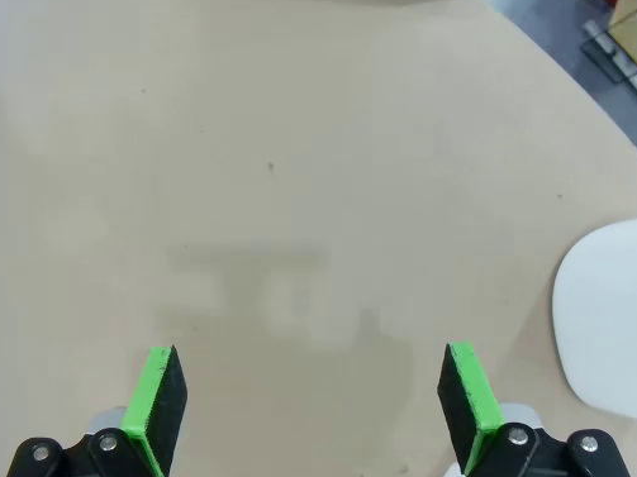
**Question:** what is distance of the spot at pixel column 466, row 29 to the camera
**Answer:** approx. 11.3 inches

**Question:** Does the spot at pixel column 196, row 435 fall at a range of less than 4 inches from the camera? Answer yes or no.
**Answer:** no

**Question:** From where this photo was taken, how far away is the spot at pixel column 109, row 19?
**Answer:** approx. 9.7 inches

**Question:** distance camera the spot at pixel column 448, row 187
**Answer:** approx. 10.6 inches

